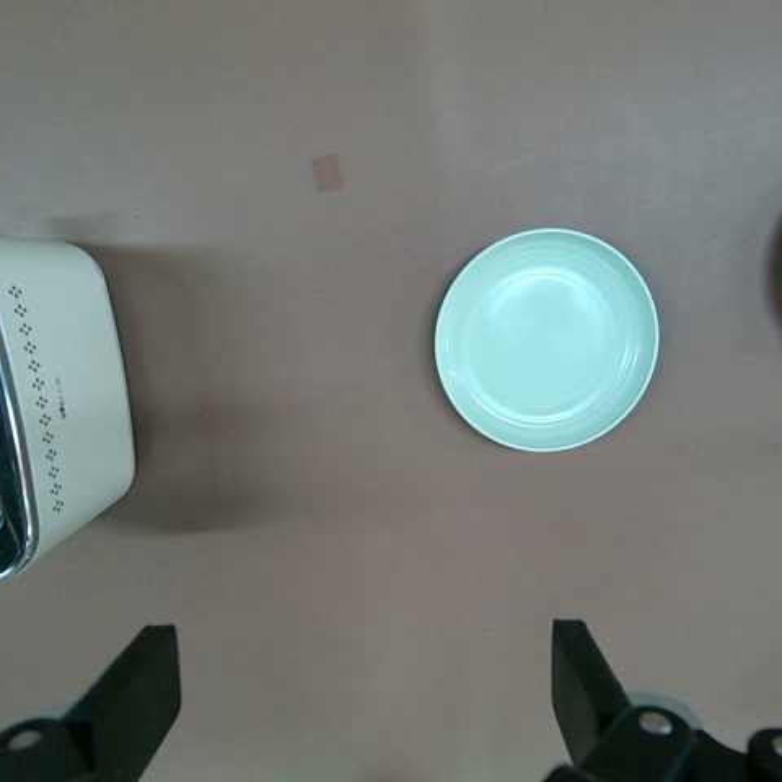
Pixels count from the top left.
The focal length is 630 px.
* **spatial distance the toaster at x=7, y=439 to the mint-green plate at x=546, y=325:** 43.4 cm
* **the mint-green plate at x=546, y=325 depth estimate:** 57.3 cm
* **the mint-green plate at x=546, y=325 breadth:** 19.8 cm
* **sensor-to-toaster at x=7, y=439 distance:** 42.2 cm
